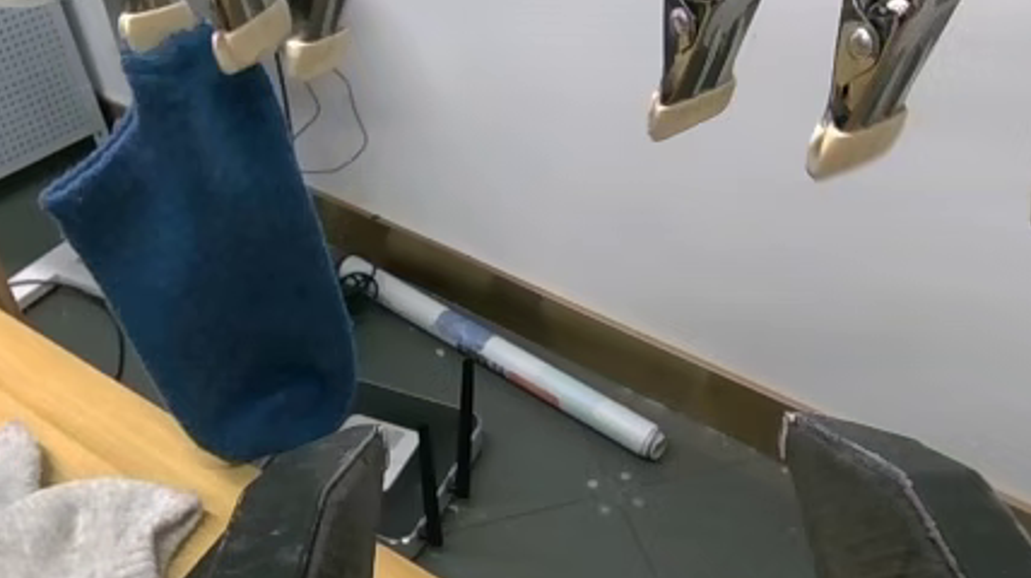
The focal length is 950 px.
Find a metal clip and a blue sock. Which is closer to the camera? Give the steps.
Metal clip: pixel (894, 18), depth ≈ 19.7 cm
Blue sock: pixel (193, 222), depth ≈ 32.2 cm
Compare the depths: 19.7 < 32.2
Closer: metal clip
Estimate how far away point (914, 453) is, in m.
0.08
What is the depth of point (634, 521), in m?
1.07
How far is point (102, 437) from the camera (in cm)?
38.5
